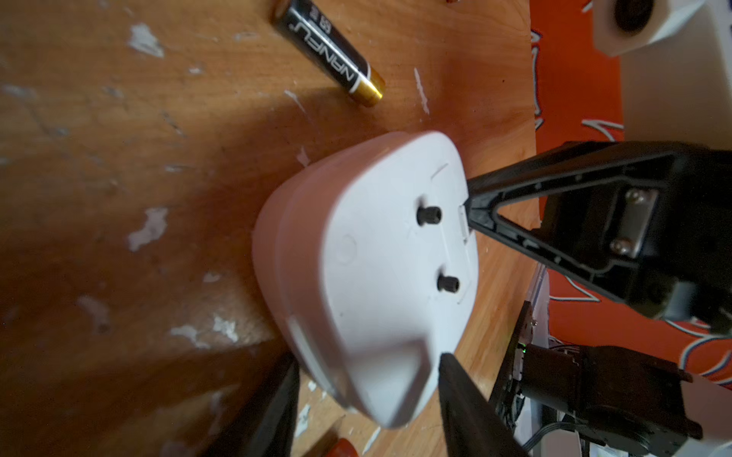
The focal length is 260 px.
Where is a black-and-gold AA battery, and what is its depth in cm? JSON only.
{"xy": [303, 24], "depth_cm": 8.5}
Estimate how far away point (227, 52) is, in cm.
7.9
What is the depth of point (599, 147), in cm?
13.9
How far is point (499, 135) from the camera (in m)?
0.296
